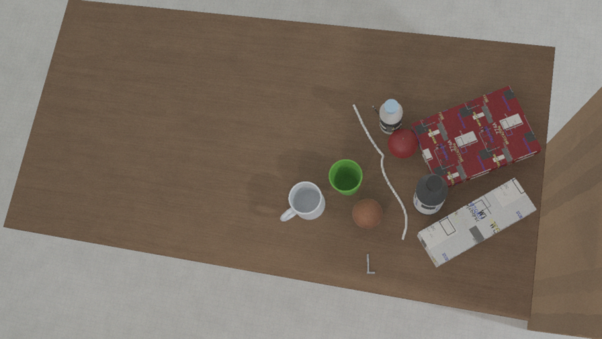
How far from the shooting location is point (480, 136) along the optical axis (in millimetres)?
1293

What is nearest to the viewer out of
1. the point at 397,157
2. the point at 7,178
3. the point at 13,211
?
the point at 397,157

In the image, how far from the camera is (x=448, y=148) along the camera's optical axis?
1297 millimetres

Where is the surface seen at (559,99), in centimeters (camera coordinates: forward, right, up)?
(212.6, 94.3, 25.6)

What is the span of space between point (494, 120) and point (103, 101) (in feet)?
3.133

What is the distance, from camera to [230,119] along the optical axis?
1422 mm

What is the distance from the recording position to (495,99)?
130.8 cm

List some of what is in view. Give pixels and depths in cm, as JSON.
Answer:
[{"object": "book", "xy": [476, 137], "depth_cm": 129.4}, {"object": "cup", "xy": [345, 176], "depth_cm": 134.4}, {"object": "bottle", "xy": [430, 194], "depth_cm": 114.7}, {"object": "mug", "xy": [305, 202], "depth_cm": 134.3}]

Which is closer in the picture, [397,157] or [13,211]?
[397,157]

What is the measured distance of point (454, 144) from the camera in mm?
1297

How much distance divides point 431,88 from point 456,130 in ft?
0.420

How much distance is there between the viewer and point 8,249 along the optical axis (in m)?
2.289

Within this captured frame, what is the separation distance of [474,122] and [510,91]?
10.7 centimetres

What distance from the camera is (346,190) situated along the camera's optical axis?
1.336 m

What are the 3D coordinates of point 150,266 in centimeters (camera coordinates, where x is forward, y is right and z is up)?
(219.2, -56.8, -36.5)

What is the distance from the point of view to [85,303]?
219.4 cm

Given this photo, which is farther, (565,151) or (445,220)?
(565,151)

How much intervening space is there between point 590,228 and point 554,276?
0.307 metres
